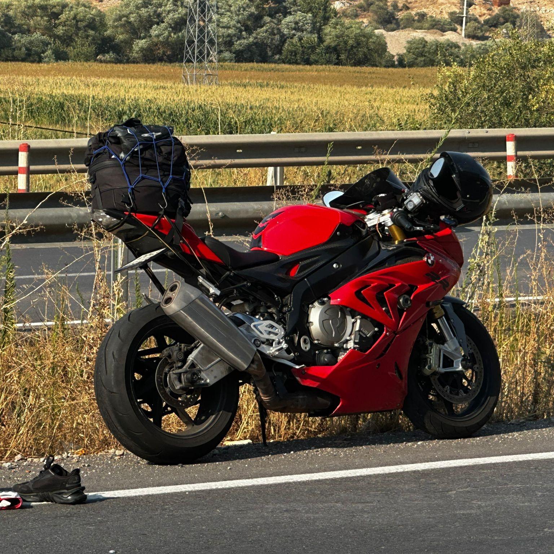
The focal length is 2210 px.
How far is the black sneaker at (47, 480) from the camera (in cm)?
942.2
